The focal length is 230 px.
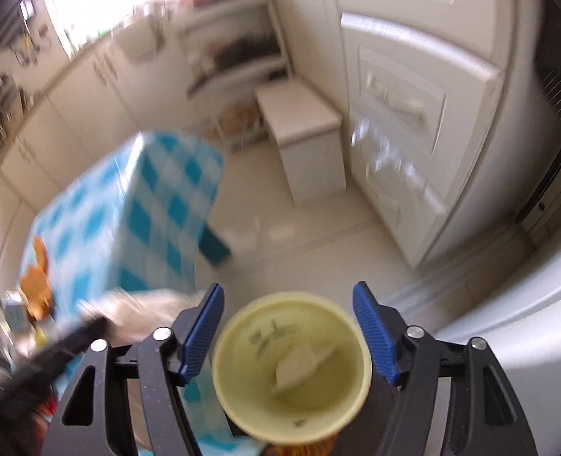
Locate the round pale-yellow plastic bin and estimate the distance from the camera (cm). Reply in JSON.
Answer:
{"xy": [293, 366], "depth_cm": 42.0}

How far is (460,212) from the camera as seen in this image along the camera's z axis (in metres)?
0.311

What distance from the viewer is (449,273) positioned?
0.500 m

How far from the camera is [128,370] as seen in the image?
0.199 ft

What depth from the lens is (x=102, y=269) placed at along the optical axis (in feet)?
0.674

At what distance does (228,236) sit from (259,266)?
6.19 inches

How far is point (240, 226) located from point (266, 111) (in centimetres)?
37.0

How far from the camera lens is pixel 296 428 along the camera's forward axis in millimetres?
233

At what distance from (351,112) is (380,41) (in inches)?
9.34

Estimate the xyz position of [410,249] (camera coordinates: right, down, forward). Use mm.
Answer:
(285, 48, 454)

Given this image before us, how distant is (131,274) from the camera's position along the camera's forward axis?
9.43 inches

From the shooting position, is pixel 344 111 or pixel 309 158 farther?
pixel 309 158

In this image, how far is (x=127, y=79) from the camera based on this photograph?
0.724 metres

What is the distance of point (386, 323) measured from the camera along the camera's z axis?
0.078m

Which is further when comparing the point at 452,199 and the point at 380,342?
the point at 452,199

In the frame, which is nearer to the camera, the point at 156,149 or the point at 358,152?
the point at 156,149

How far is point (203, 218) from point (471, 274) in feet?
2.379

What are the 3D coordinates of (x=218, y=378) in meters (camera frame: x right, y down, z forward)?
(-0.086, 0.204, 0.263)
